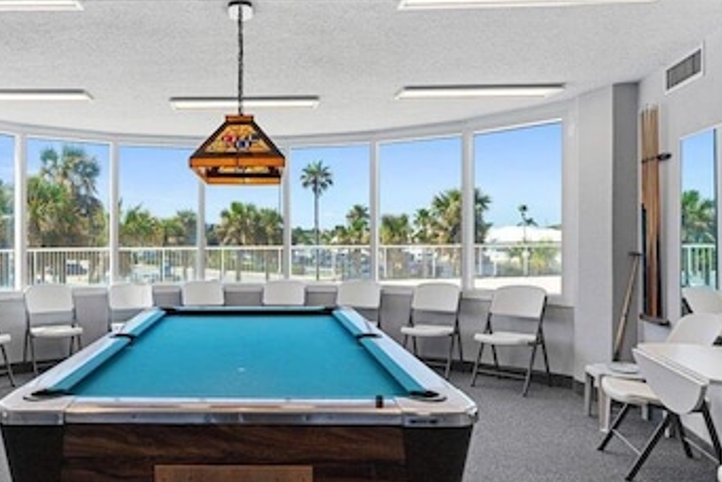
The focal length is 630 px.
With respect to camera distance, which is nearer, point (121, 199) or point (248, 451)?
point (248, 451)

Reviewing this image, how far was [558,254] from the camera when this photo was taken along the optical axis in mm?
6677

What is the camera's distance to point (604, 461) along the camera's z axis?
413 cm

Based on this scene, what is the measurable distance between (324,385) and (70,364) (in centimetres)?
102

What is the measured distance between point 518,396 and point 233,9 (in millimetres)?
4078

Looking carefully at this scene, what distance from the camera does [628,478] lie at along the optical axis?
12.6 feet

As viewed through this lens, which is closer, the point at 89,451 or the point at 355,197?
the point at 89,451

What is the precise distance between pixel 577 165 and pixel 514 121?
0.93 metres

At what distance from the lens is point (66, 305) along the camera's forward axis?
6210 millimetres

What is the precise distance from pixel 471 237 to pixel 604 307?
1.81 metres

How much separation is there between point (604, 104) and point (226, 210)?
4311mm

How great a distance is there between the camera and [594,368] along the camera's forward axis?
4.83 meters

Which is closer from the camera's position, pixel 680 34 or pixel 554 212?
pixel 680 34

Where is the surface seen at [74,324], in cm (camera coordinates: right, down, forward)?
(-311, 91, 640)

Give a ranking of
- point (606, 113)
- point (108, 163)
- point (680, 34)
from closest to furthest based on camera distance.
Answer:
point (680, 34) < point (606, 113) < point (108, 163)

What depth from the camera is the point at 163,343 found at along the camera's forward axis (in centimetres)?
314

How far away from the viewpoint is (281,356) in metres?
2.89

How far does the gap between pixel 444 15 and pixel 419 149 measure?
13.7 ft

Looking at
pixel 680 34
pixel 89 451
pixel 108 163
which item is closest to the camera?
pixel 89 451

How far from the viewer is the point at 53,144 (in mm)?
6713

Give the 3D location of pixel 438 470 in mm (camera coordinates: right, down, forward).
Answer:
(208, 667, 1924)

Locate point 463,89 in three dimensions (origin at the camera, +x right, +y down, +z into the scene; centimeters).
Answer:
(81, -127, 548)

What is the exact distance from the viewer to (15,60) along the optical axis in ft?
13.0
